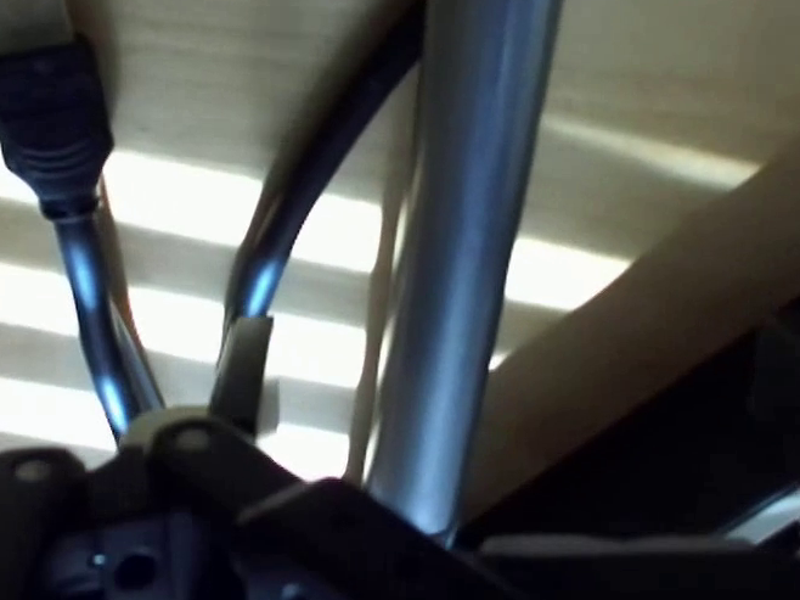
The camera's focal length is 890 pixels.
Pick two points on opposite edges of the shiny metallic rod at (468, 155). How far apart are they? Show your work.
Actual span: about 2.1 cm
Edge pixels: (415, 147), (530, 166)
Span in the image = sqrt((530 - 415)^2 + (166 - 147)^2) = 117 px
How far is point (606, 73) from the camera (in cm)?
17.0
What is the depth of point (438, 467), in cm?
18.3
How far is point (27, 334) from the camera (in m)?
0.18
